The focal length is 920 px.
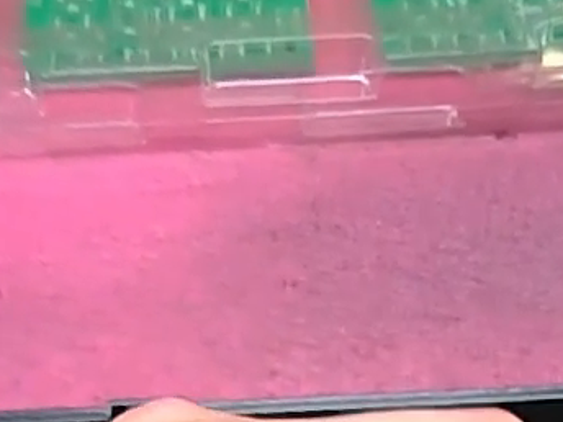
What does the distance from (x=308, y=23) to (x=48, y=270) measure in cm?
12.0

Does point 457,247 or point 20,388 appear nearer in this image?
point 20,388

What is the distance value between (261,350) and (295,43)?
0.11 m

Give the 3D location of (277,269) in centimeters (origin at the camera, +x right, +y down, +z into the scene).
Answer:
(-0.1, 1.7, 26.6)

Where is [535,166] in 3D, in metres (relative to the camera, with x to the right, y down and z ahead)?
(0.078, -0.014, 0.290)

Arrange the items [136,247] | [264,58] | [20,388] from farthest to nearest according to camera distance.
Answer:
[264,58] > [136,247] > [20,388]

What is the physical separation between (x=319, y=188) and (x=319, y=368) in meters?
0.06

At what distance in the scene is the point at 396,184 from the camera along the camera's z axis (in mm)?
285

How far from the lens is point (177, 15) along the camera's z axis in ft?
1.02

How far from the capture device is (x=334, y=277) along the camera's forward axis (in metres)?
0.27

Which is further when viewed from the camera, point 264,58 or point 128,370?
point 264,58

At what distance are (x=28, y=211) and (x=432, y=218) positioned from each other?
0.12 m

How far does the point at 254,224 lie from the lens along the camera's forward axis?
27.5cm

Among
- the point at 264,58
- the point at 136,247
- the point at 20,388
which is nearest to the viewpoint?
the point at 20,388

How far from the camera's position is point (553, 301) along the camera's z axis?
26.5 centimetres

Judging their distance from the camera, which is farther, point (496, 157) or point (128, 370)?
point (496, 157)

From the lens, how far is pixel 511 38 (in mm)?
311

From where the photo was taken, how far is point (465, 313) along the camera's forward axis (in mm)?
260

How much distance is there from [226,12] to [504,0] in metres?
0.09

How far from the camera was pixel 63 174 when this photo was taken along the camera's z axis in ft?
0.92

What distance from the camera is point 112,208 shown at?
0.27 meters

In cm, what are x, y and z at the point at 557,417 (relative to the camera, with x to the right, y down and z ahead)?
(8.5, 6.4, 29.0)

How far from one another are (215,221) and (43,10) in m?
0.10
